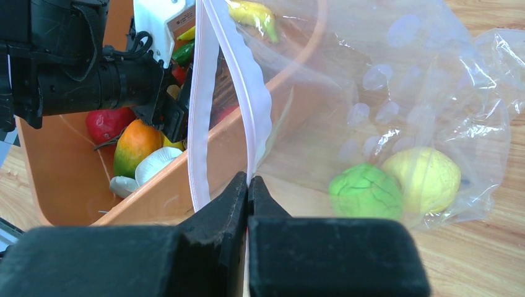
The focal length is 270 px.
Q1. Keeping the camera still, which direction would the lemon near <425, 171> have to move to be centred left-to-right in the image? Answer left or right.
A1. left

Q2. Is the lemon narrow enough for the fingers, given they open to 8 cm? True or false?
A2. true

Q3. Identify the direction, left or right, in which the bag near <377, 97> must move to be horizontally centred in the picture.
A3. left

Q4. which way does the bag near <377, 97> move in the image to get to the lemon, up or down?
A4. down

